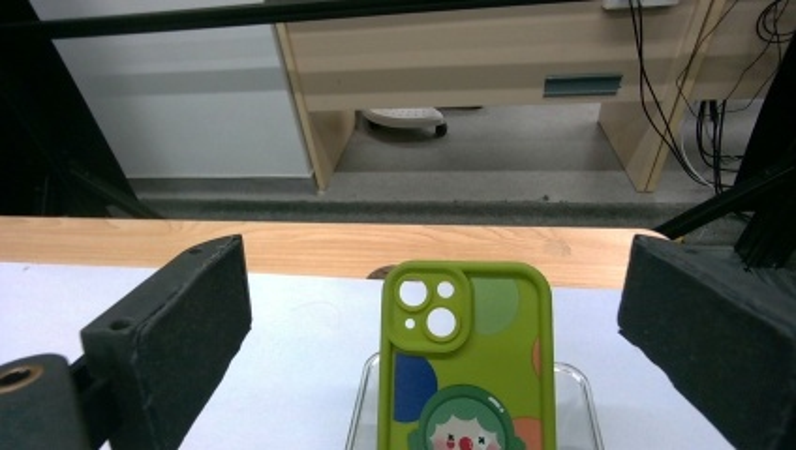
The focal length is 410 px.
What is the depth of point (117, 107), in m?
1.487
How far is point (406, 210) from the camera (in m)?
1.469
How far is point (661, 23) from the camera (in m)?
1.069
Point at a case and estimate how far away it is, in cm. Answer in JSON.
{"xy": [464, 357], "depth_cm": 18.0}
